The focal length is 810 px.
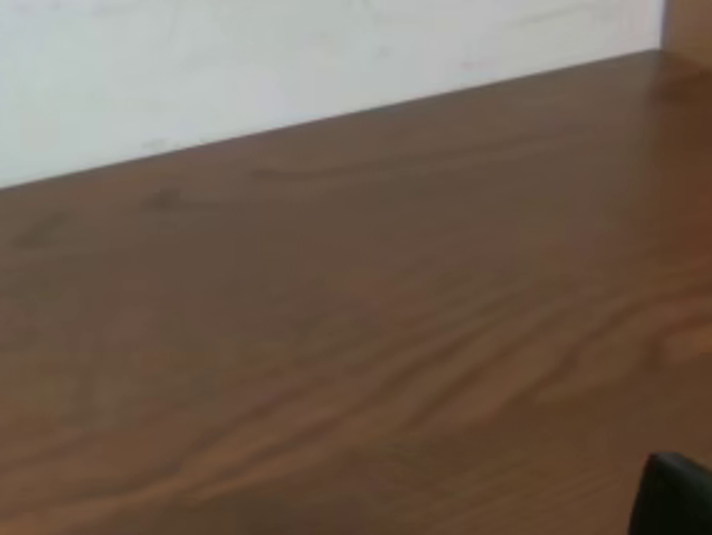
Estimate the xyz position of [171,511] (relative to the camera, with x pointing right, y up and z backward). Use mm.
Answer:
(-73, -96, -314)

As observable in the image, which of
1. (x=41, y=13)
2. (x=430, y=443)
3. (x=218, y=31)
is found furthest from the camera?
(x=218, y=31)

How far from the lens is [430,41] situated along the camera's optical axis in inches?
25.41

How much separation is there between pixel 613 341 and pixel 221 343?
0.601 ft

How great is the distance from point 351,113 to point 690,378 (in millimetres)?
358

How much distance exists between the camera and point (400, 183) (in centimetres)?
54.7

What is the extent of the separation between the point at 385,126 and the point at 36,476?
0.388m

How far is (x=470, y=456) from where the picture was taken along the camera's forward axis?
0.337m

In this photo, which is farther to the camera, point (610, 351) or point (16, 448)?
point (610, 351)

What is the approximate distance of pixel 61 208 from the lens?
540 millimetres

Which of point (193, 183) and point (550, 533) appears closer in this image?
point (550, 533)

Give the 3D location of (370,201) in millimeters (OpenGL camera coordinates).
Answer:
(8, 43, -528)

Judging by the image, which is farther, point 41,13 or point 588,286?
point 41,13

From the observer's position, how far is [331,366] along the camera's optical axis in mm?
388

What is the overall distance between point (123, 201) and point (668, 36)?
0.469 meters

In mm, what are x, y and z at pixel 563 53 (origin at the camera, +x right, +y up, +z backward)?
(166, 176, -696)

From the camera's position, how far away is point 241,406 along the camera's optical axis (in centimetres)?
36.5

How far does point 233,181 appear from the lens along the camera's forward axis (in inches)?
22.05

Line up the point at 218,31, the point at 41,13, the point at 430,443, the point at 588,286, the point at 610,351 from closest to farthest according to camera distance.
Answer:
1. the point at 430,443
2. the point at 610,351
3. the point at 588,286
4. the point at 41,13
5. the point at 218,31

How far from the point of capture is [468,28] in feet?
2.142

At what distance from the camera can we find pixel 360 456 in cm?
33.8

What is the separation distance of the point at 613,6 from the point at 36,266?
0.503 m

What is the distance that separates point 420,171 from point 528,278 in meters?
0.143
